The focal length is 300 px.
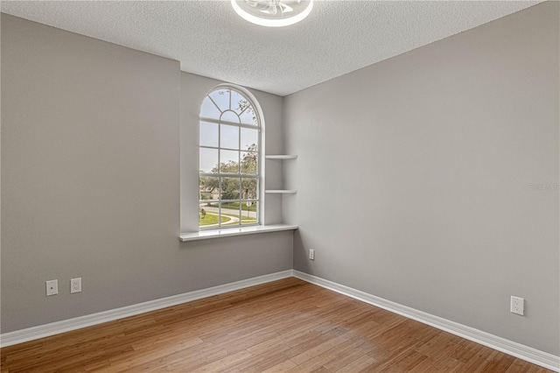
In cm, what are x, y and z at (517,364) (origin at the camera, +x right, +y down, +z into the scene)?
(164, 123, 207)

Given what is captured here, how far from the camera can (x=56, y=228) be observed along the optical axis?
2.49 meters

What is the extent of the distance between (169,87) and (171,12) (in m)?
0.98

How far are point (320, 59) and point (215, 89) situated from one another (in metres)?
1.45

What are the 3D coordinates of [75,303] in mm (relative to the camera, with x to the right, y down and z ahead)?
(-1747, 999, 2566)

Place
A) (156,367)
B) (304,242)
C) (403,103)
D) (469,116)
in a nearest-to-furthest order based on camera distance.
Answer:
(156,367) → (469,116) → (403,103) → (304,242)

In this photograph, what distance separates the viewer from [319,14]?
2.23 m

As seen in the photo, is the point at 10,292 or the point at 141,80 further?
the point at 141,80

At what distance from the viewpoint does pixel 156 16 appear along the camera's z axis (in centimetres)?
228

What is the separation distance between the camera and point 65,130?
2523mm

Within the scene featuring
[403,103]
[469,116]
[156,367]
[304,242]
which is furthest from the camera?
[304,242]

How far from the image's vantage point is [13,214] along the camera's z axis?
2312 millimetres

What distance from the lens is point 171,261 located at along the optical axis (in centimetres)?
310

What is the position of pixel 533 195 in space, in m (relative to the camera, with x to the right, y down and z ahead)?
(1.79, 0.07, 2.12)

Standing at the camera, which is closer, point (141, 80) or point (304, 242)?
point (141, 80)

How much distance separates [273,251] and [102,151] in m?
2.27

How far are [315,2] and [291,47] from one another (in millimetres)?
714

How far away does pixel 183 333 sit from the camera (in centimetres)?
250

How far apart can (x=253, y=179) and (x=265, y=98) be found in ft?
3.73

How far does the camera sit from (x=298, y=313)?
2898 millimetres

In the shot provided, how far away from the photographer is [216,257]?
134 inches

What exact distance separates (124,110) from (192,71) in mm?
952

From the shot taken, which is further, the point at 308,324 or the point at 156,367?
the point at 308,324
